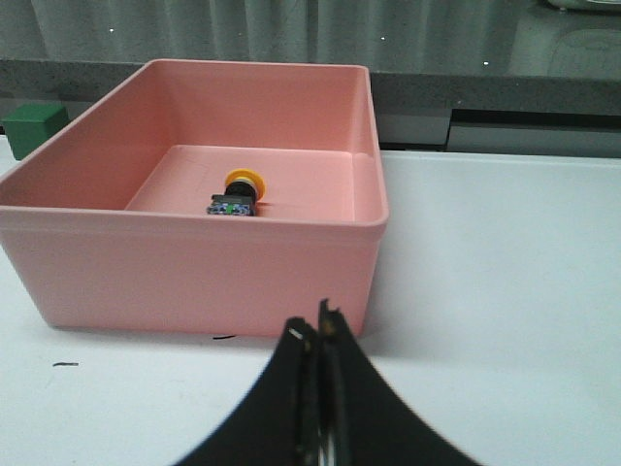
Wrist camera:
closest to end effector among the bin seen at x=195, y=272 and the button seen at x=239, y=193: The bin.
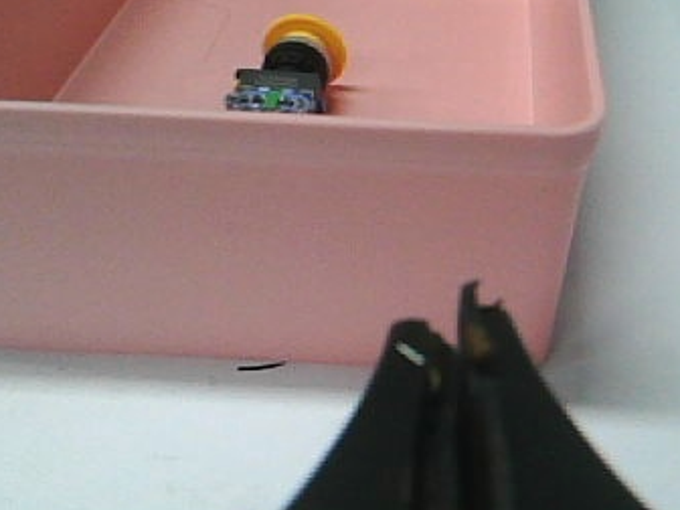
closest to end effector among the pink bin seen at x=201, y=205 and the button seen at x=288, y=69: The pink bin.
